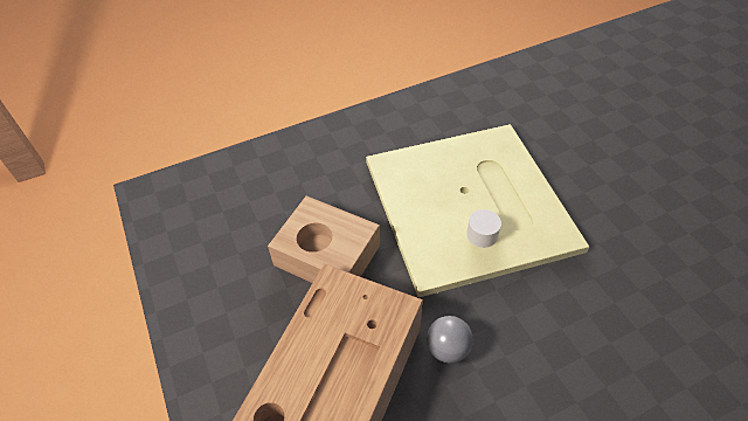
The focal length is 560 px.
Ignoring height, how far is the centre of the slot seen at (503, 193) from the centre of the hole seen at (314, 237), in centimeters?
Roughly 21 centimetres.
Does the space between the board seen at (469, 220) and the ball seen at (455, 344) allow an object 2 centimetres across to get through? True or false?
True.
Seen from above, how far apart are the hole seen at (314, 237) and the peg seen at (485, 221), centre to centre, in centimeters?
Roughly 17 centimetres.
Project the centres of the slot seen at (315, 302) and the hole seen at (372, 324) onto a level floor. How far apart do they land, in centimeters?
Roughly 5 centimetres.
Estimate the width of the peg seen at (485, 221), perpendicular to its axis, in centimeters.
Roughly 3 centimetres.
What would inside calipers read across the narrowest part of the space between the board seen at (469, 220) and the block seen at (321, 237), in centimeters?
Roughly 2 centimetres.
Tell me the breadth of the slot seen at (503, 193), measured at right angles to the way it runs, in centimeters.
Roughly 3 centimetres.
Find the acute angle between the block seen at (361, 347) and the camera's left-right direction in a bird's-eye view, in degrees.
Roughly 66°.
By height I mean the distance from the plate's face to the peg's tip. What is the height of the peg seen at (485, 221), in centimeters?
Roughly 2 centimetres.
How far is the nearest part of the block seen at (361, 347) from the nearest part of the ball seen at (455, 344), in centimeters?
Roughly 1 centimetre.
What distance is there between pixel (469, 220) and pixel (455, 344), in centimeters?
Roughly 13 centimetres.
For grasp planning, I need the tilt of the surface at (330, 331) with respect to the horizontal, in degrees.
Roughly 0°.
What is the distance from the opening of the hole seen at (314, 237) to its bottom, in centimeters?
Roughly 2 centimetres.
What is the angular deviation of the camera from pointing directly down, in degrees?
Roughly 39°.
